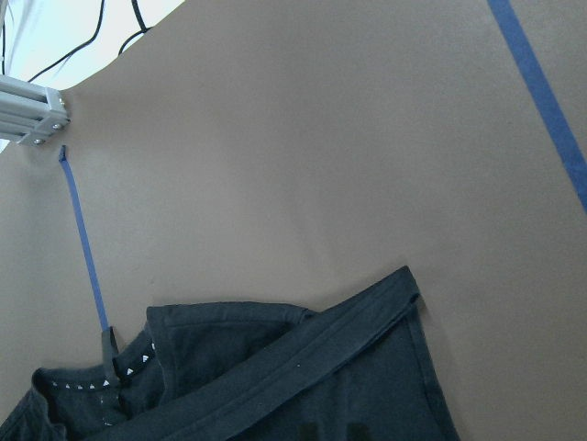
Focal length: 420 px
Question: How much farther from the viewer is the spot at (234, 82) than the spot at (528, 276)?
(a) 10cm
(b) 15cm
(c) 23cm
Answer: (a) 10cm

Question: How much farther from the viewer is the spot at (214, 359) than the spot at (454, 203)?
(a) 2cm
(b) 1cm
(c) 4cm
(d) 8cm
Answer: (d) 8cm

Question: How much farther from the viewer is the spot at (322, 300) than the spot at (433, 420)?
(a) 8cm
(b) 4cm
Answer: (b) 4cm

Question: Is the spot at (450, 196) more distant from the camera than 50cm?
(a) Yes
(b) No
Answer: (b) No

Question: What's the spatial distance between the spot at (322, 300) and the spot at (450, 196)?
(a) 3cm
(b) 1cm
(c) 11cm
(d) 5cm
Answer: (c) 11cm

